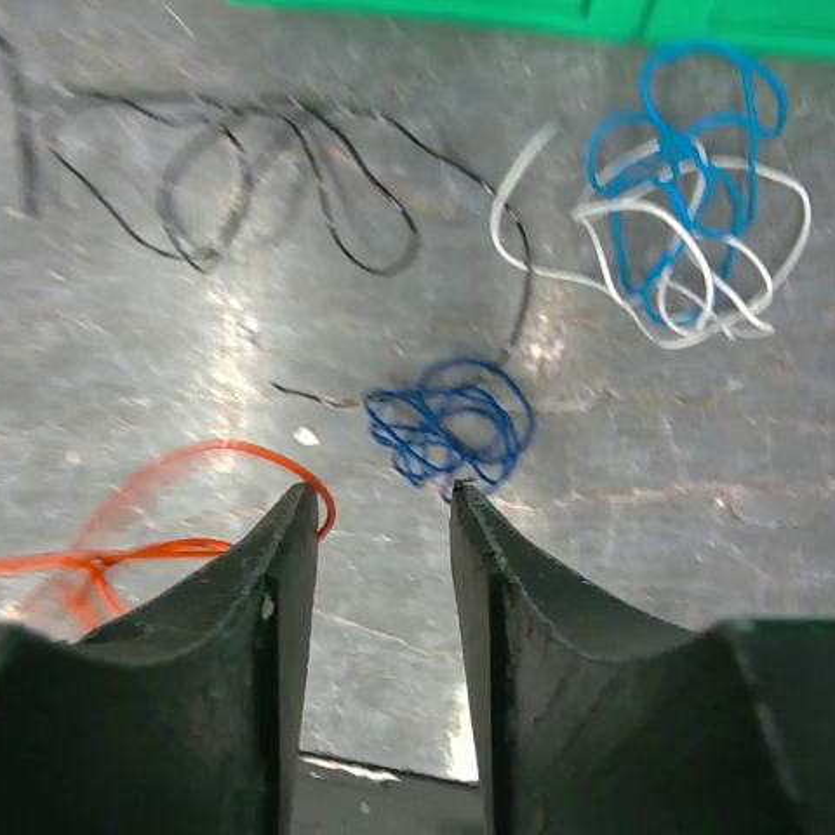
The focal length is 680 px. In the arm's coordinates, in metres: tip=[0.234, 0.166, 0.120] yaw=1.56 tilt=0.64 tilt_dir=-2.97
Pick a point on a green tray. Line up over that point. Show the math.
Green tray: at (710, 26)
Going straight down, the gripper lands at: (423, 395)
Offset right in the picture ≈ 0.079 m
Offset up in the picture ≈ 0.111 m
Picture right, in the arm's axes = (cos(yaw), sin(yaw)) = (cos(1.56), sin(1.56)) = (0.011, 1.000)
Picture up, in the arm's axes = (-sin(yaw), cos(yaw)) = (-1.000, 0.011)
Move = offset right * picture right + offset up * picture up = 0.079 * (0.011, 1.000) + 0.111 * (-1.000, 0.011) = (-0.110, 0.080) m
Target = tip + move = (0.234, 0.166) + (-0.110, 0.080) = (0.124, 0.246) m
Length of the move = sqrt((-0.110)^2 + 0.080^2) = 0.136 m
Lined up before the move (within 0.02 m)? 0.136 >= 0.02, so no
